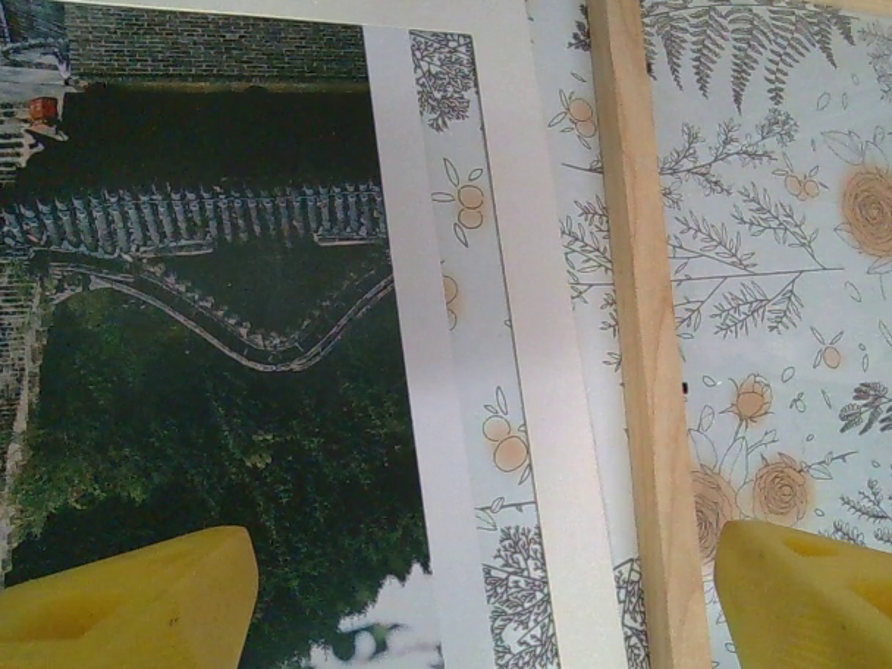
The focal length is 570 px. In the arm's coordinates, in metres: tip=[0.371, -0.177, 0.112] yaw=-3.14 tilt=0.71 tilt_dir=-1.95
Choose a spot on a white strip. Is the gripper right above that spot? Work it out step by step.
White strip: pixel (461, 608)
Spot straight below the gripper: (394, 505)
Error right in the picture ≈ 0.021 m
Error up in the picture ≈ -0.032 m
Picture right, in the arm's axes = (cos(yaw), sin(yaw)) = (cos(-3.14), sin(-3.14)) = (-1.000, -0.002)
Picture up, in the arm's axes = (-sin(yaw), cos(yaw)) = (0.002, -1.000)
Move = error right · picture right + error up · picture up = 0.021 · (-1.000, -0.002) + (-0.032) · (0.002, -1.000) = (-0.021, 0.032) m
New position = tip + move = (0.371, -0.177) + (-0.021, 0.032) = (0.350, -0.145) m
Length of the move = √((-0.021)² + 0.032²) = 0.038 m
Lined up (within 0.02 m)? 0.038 ≥ 0.02, so no
